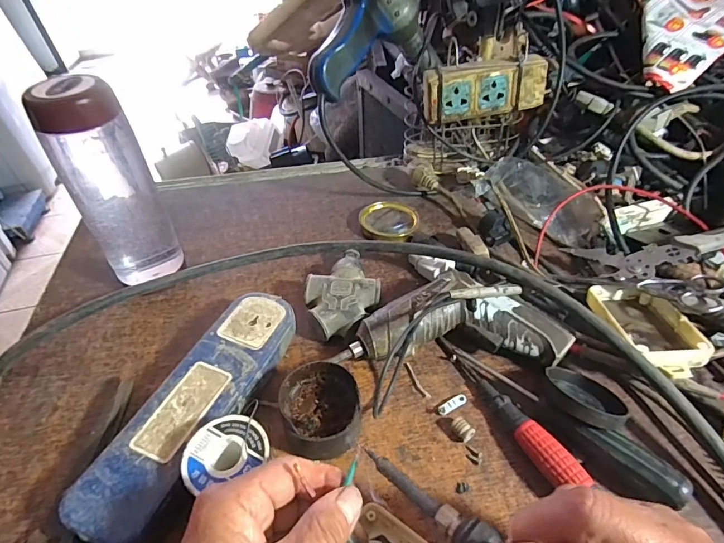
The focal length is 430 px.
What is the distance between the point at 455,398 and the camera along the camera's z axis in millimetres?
340

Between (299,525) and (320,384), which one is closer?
(299,525)

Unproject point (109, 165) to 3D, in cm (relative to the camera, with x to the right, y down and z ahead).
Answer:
(-19.7, -8.3, 33.4)

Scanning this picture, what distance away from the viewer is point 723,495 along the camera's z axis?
294 millimetres

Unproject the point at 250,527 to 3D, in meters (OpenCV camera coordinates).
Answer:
(-0.054, 0.125, 0.209)

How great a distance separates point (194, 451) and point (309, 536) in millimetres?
102

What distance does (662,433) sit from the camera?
0.324 metres

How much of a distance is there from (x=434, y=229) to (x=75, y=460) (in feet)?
1.276

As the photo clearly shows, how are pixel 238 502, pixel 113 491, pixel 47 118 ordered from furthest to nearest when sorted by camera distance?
pixel 47 118 > pixel 113 491 > pixel 238 502

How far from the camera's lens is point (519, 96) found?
0.486 meters

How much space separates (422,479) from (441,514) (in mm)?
94

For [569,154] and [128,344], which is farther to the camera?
[569,154]

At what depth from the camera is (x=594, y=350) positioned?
36.2 centimetres

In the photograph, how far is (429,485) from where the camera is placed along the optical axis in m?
0.298

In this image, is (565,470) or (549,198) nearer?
(565,470)

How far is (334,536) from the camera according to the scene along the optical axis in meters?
0.212

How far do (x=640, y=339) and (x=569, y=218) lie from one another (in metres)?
0.172

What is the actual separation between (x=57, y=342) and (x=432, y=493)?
34.4 centimetres

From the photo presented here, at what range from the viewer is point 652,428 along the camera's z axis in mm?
326

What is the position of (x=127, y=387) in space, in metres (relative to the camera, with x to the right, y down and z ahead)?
(-0.186, 0.092, 0.340)

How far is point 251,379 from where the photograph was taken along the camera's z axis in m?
0.327

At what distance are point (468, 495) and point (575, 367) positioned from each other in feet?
0.484

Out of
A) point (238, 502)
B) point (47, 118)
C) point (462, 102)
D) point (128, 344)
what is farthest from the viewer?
point (462, 102)
